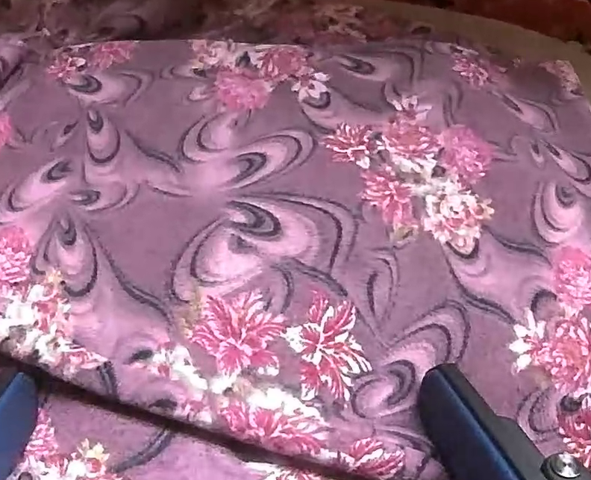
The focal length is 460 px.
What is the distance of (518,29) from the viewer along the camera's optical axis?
9.59 inches

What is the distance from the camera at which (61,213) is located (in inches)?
4.93

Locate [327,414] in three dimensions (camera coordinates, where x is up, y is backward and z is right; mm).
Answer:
(-39, -99, 8)

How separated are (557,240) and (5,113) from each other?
0.674 feet

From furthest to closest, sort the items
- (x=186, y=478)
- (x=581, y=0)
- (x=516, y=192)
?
(x=581, y=0)
(x=516, y=192)
(x=186, y=478)

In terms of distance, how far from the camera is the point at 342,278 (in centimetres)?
12.1

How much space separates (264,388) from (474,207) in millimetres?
86

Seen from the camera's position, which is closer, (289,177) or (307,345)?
(307,345)

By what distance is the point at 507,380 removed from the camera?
0.106 m

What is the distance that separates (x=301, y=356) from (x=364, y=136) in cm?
8.3

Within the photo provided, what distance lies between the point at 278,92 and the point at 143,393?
0.390 ft

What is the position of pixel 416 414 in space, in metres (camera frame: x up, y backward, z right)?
(-0.041, -0.101, 0.030)

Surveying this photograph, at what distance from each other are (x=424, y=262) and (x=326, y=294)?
0.100 ft

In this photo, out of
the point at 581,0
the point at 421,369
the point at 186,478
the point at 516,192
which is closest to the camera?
the point at 186,478

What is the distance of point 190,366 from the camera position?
4.05 inches

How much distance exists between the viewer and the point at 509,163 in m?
0.149

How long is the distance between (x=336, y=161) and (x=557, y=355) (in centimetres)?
9.1

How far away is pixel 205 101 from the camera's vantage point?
0.530ft

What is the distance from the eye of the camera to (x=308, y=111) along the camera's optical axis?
0.163 m

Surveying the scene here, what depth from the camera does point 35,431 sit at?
8.8 centimetres

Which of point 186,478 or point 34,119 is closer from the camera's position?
point 186,478

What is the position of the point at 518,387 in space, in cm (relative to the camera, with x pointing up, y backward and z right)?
(-3.7, -10.5, 5.9)

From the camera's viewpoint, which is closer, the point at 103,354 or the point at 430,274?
the point at 103,354
